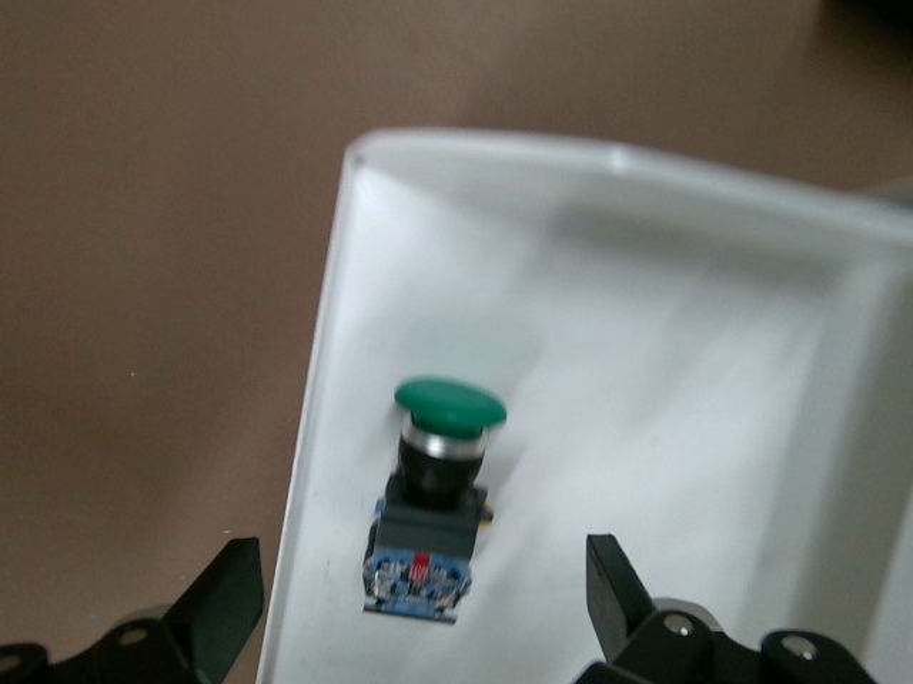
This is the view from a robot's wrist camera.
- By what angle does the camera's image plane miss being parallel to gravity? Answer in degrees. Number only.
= 82
